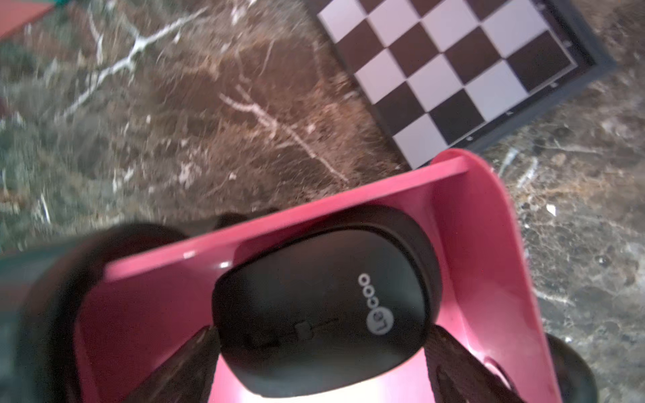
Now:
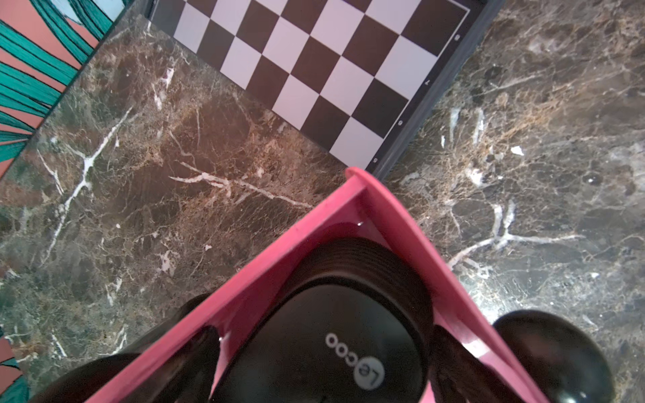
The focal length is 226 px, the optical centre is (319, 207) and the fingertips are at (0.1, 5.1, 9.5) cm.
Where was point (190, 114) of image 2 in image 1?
[263, 42]
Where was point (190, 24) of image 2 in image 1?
out of view
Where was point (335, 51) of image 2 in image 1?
[437, 46]
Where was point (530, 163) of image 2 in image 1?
[558, 225]
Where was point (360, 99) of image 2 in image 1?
[442, 102]
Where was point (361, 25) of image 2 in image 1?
[472, 34]
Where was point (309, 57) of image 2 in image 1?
[410, 40]
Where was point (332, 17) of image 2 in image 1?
[448, 14]
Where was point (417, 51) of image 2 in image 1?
[512, 80]
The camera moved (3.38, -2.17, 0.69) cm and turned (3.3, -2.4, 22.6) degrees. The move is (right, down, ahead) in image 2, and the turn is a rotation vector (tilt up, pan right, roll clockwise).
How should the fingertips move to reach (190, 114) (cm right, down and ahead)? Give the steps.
In image 1: (263, 42)
Lens distortion: small, but non-square pixels can throw off triangulation
Estimated depth ≈ 23.8 cm
Right of the camera ≈ -13.6 cm
Down from the camera ≈ -9.1 cm
From the fingertips = (right, down, depth) − fingertips = (-13.6, -9.1, 23.8) − (0.1, 5.1, 9.5) = (-13.7, -14.2, 14.3) cm
Between the fingers? no
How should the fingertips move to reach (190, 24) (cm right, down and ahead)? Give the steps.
In image 1: out of view, so can't triangulate
Estimated depth ≈ 18.5 cm
Right of the camera ≈ -10.6 cm
Down from the camera ≈ -14.0 cm
From the fingertips = (right, down, depth) − fingertips = (-10.6, -14.0, 18.5) − (0.1, 5.1, 9.5) = (-10.7, -19.1, 9.0) cm
Between the fingers? no
